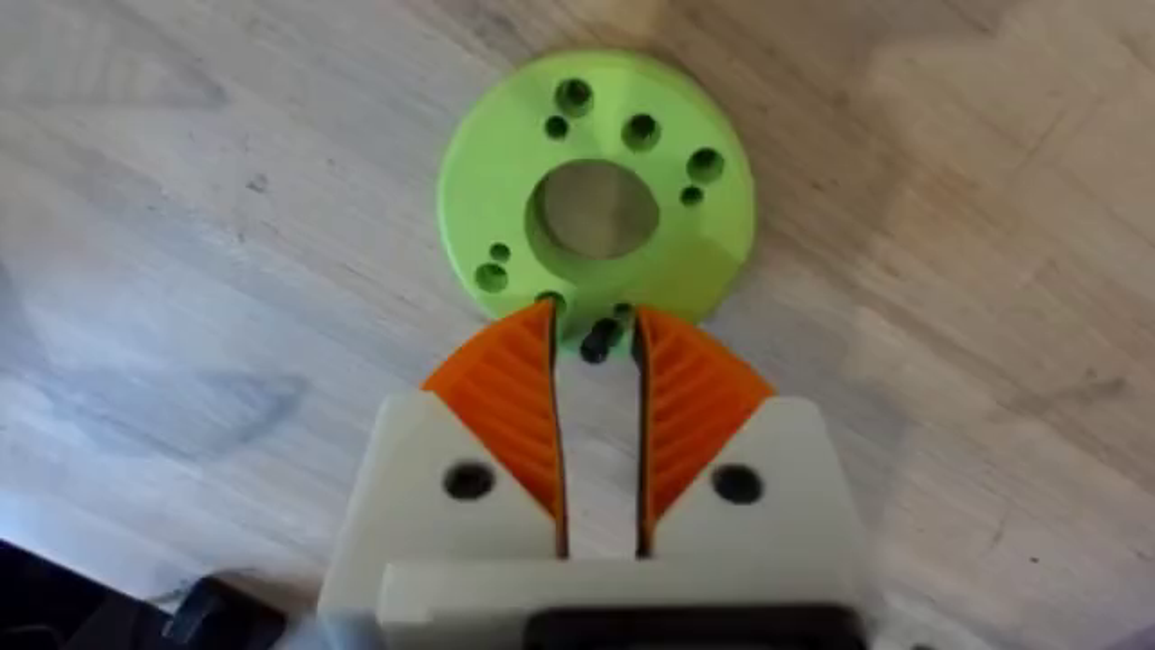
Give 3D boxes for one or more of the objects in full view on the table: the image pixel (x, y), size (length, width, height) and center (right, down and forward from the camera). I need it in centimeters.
- green ring disc: [637, 112], [8.5, 7.8, 2.1], [0.5, -3.7, 18.9] cm

